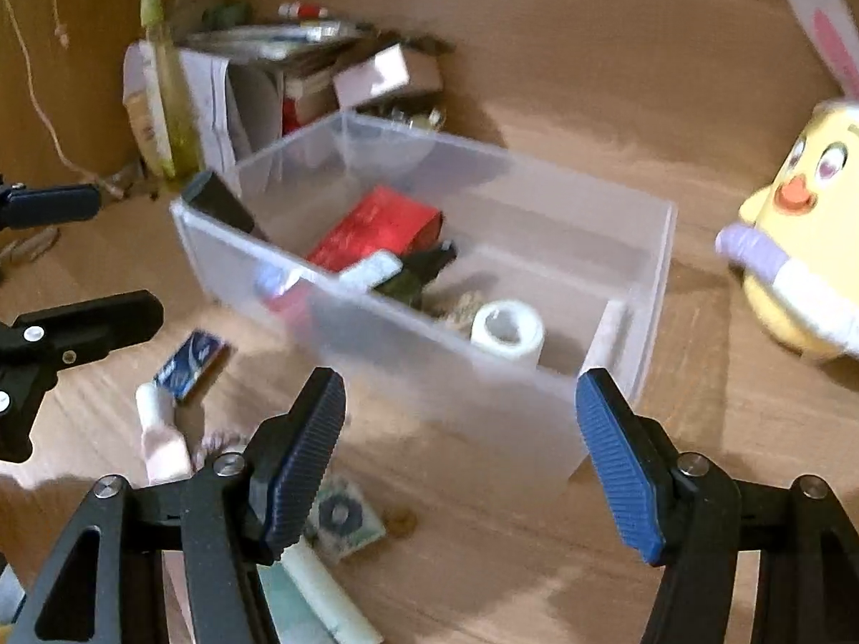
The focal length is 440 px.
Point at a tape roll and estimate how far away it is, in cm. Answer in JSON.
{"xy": [507, 327], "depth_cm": 23.7}
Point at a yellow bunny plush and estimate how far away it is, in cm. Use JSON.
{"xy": [829, 246], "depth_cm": 18.6}
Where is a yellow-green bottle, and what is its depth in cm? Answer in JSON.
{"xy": [169, 94], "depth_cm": 32.2}
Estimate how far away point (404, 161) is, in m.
0.324
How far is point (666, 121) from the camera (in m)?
0.330
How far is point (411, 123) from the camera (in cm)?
36.0
